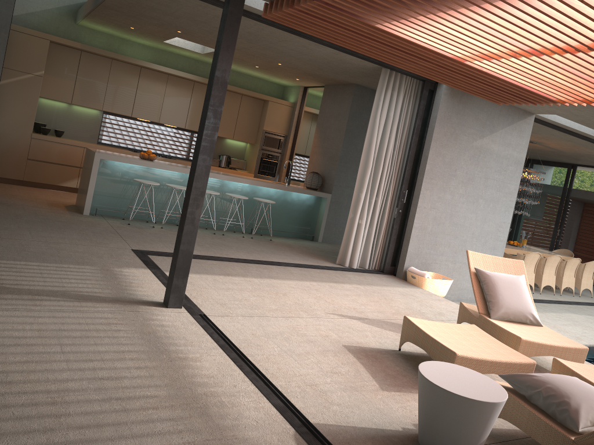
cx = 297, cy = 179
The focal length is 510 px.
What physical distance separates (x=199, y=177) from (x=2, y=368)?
1882mm

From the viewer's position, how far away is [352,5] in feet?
14.5

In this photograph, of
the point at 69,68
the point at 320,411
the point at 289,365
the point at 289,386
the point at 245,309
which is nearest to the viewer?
the point at 320,411

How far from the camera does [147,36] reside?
8.91m

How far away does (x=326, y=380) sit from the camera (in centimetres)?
338

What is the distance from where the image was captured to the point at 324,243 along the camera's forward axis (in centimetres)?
936

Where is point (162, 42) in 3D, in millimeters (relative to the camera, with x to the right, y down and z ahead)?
(-2429, -2469, 9231)

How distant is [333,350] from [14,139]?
6.95 metres

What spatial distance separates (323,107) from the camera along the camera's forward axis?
10005 mm

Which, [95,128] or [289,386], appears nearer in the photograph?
[289,386]

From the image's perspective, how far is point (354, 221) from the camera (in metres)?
7.43

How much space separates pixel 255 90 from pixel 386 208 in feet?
15.8

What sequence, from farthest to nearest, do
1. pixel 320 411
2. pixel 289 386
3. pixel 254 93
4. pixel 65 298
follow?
pixel 254 93, pixel 65 298, pixel 289 386, pixel 320 411

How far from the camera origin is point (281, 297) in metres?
5.16

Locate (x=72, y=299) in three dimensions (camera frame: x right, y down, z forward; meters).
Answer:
(-1.67, 0.90, 3.81)

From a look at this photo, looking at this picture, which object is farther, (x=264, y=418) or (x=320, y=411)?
(x=320, y=411)

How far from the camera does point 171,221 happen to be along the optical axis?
8041mm

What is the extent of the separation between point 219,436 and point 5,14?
241 inches

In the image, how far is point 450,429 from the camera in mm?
2618

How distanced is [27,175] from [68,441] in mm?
7462

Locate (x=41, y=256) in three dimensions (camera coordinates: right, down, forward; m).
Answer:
(-2.37, 0.72, 4.76)

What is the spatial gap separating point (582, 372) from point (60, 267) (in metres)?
4.33
